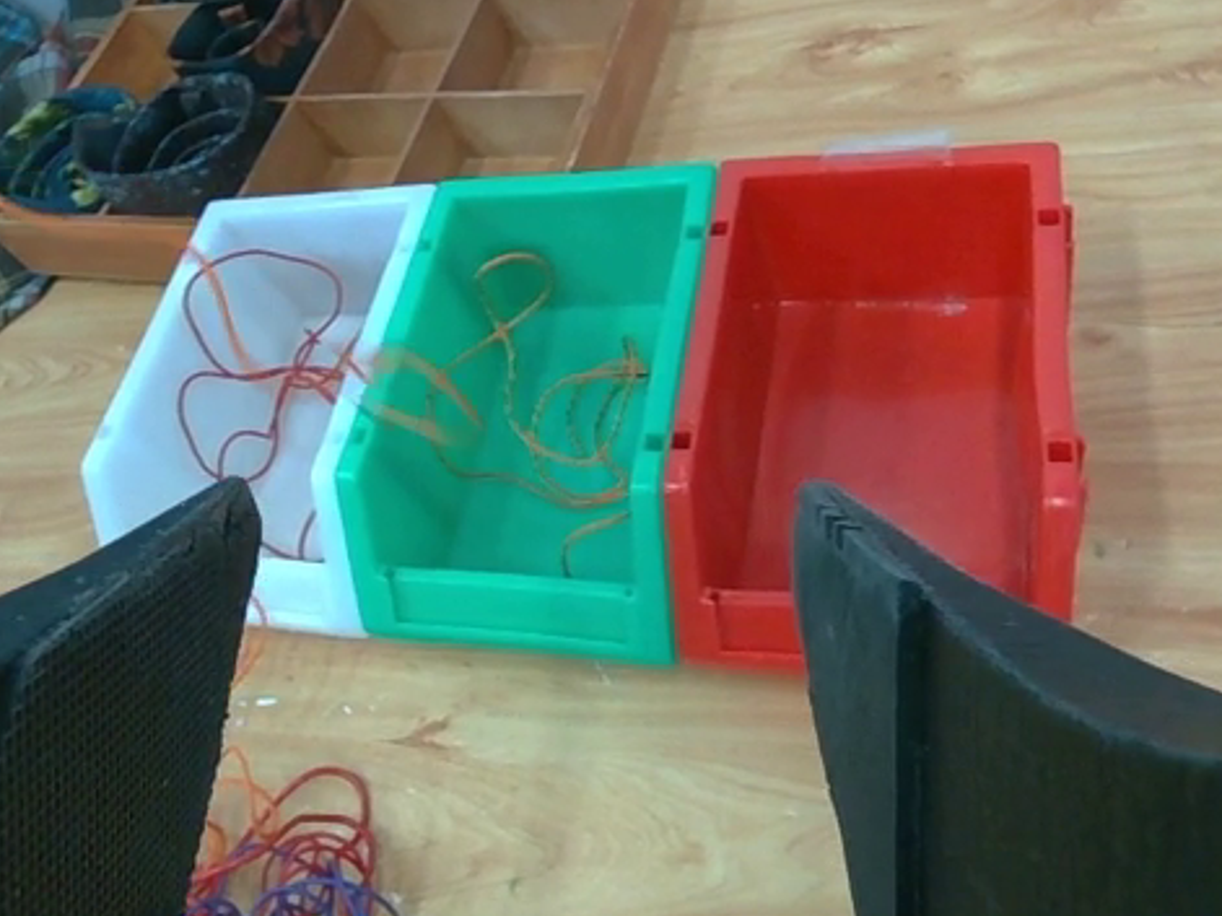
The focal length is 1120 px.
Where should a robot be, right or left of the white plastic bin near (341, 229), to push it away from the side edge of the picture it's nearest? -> left
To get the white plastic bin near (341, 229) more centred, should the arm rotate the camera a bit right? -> no
